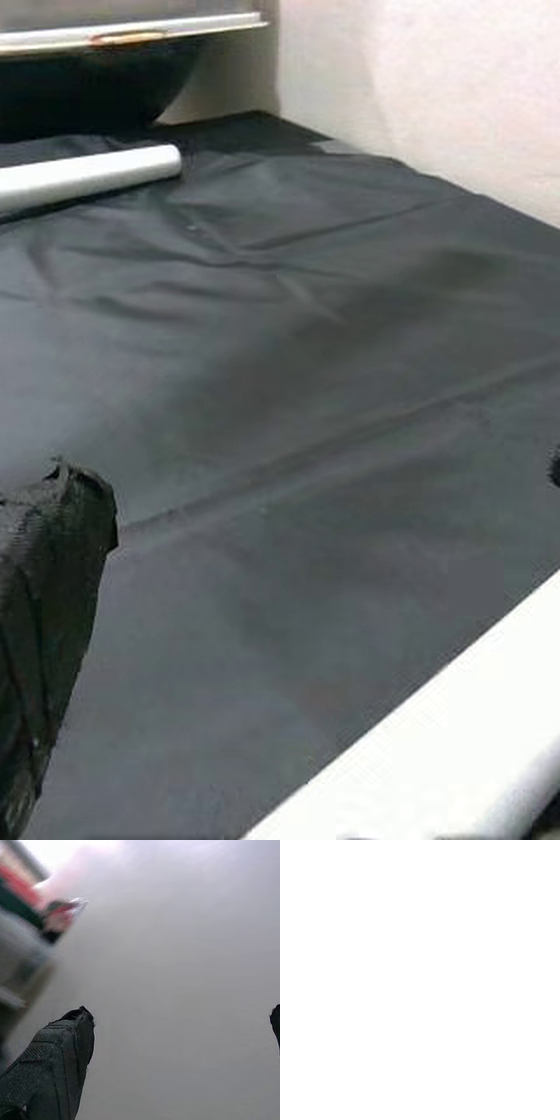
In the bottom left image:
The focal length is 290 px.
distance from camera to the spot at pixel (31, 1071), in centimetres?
6.9 cm
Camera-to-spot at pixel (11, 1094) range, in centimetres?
6.2 cm
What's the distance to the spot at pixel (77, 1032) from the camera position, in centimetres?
9.2 cm
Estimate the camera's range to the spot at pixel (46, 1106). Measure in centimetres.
6.8 cm
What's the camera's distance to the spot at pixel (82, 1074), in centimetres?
9.6 cm
